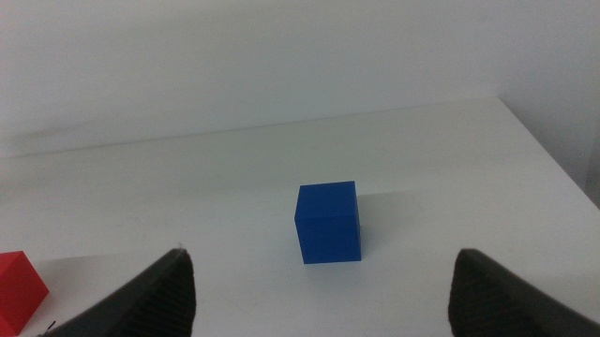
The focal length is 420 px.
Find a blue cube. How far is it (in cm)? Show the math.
Location: (327, 222)
Endpoints: (323, 183), (330, 262)
Apparent size = √((330 - 323)² + (262 - 183)²) = 79 px
Real size ≈ 6.8 cm
Distance = focal length · real size / apparent size = 420 · 6.8 / 79 = 36.2 cm
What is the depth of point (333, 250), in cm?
35.7
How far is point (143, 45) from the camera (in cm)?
60.8
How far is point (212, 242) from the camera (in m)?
0.418
